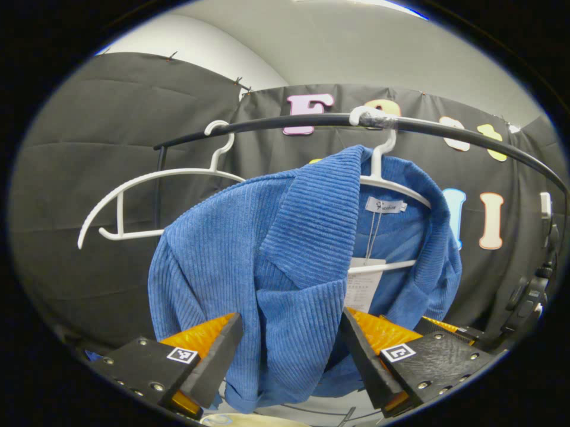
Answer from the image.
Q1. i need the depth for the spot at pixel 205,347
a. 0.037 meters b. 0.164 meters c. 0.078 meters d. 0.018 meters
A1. c.

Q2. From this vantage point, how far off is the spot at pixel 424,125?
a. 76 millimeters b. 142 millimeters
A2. b.

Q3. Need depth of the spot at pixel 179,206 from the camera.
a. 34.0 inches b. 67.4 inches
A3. a.

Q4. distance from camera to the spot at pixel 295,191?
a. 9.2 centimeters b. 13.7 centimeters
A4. b.

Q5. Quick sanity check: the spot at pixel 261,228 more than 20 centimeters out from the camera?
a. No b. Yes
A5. a.

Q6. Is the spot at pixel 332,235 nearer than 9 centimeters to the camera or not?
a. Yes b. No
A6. b.

